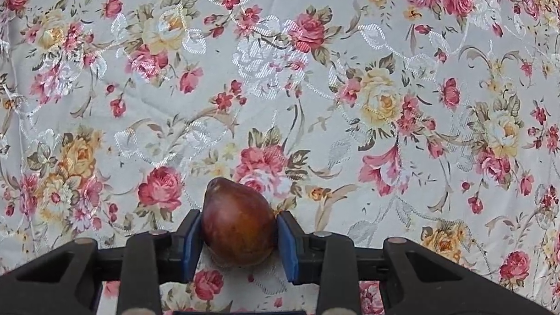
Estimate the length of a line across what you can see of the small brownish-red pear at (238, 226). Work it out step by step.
True span: about 3.1 cm
Edges: (234, 265), (243, 184)
Apparent span = sqrt((243 - 234)^2 + (265 - 184)^2) = 81 px
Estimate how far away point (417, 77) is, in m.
0.17
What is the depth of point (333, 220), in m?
0.16
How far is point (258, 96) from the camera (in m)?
0.17
